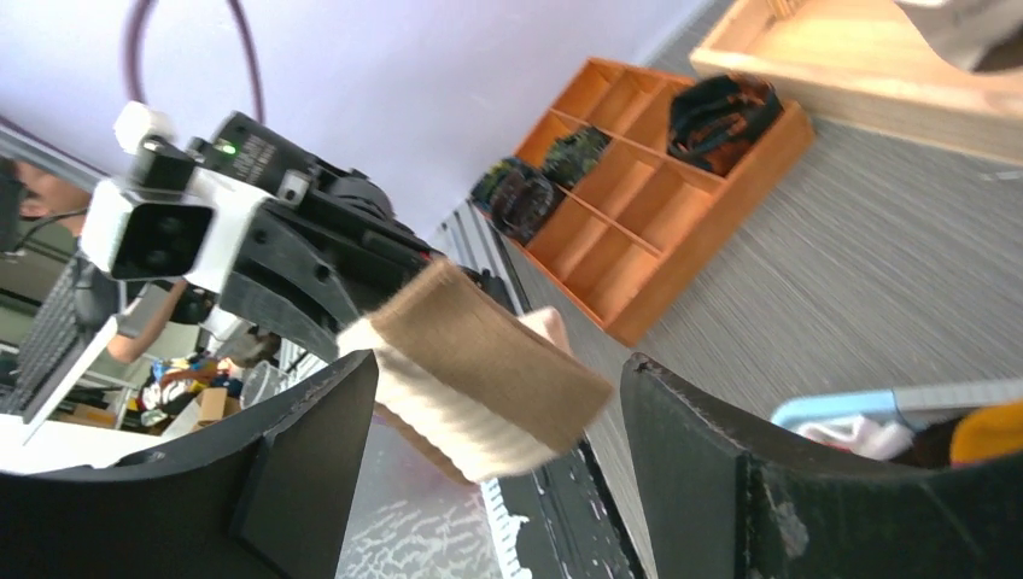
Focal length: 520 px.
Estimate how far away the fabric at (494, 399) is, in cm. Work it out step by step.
Real size ≈ 6.6 cm
Endpoints: (406, 285), (543, 462)
Size in pixels = √((543 − 406)² + (462 − 285)²) = 224 px
Distance from the camera = focal length × real size / size in pixels = 520 × 6.6 / 224 = 15.3 cm
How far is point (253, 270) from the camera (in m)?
0.239
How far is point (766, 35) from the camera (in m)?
0.559
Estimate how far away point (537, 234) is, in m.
0.612
